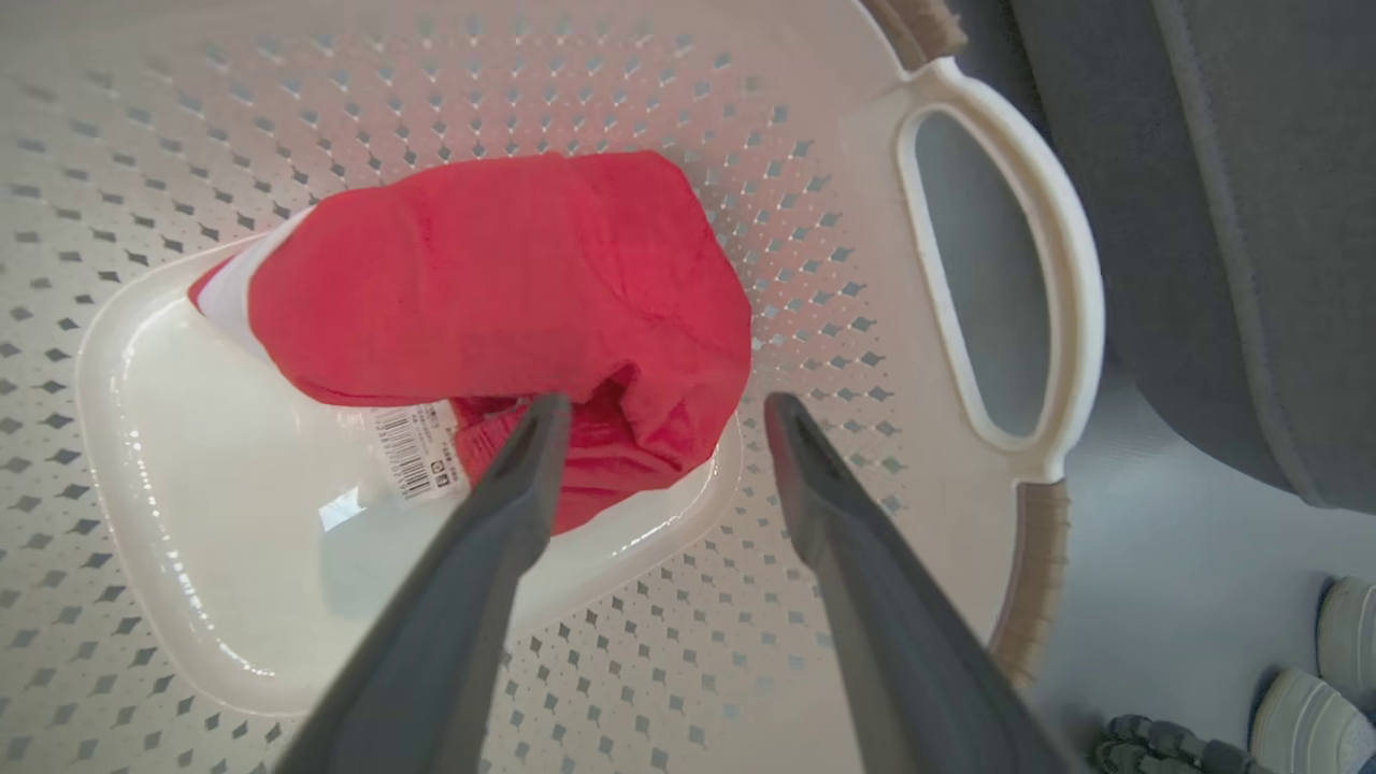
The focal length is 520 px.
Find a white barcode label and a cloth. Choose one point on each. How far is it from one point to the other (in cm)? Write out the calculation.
White barcode label: pixel (413, 428), depth ≈ 21.5 cm
Cloth: pixel (489, 283), depth ≈ 16.8 cm
Difference across the image ≈ 7.2 cm
Depth difference = 21.5 - 16.8 = 4.7 cm
Total distance = √(difference across the image² + depth difference²) = √(7.2² + 4.7²) = 8.6 cm
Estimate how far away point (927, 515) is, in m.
0.159
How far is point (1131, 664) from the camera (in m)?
0.383
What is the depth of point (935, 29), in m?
0.124
